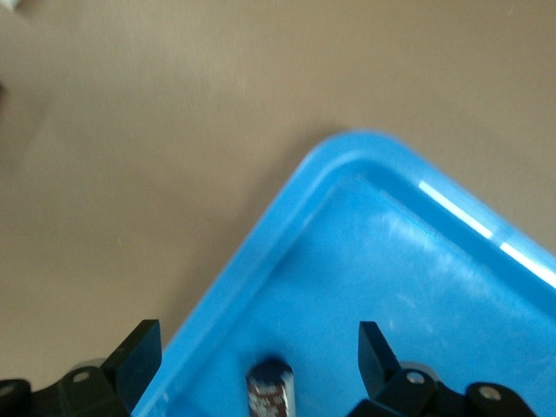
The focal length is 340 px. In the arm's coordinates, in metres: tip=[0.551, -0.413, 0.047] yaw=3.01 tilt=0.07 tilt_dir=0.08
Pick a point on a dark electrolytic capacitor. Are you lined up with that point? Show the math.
Dark electrolytic capacitor: pixel (271, 377)
Where the gripper would land: (270, 301)
Offset right in the picture ≈ 0.002 m
Offset up in the picture ≈ -0.040 m
Picture right, in the arm's axes = (cos(yaw), sin(yaw)) = (cos(3.01), sin(3.01)) = (-0.991, 0.131)
Picture up, in the arm's axes = (-sin(yaw), cos(yaw)) = (-0.131, -0.991)
Move = offset right * picture right + offset up * picture up = 0.002 * (-0.991, 0.131) + (-0.040) * (-0.131, -0.991) = (0.003, 0.040) m
New position = tip + move = (0.551, -0.413) + (0.003, 0.040) = (0.554, -0.373) m
Distance to move = sqrt(0.003^2 + 0.040^2) = 0.040 m
Lined up (within 0.02 m)? 0.040 >= 0.02, so no
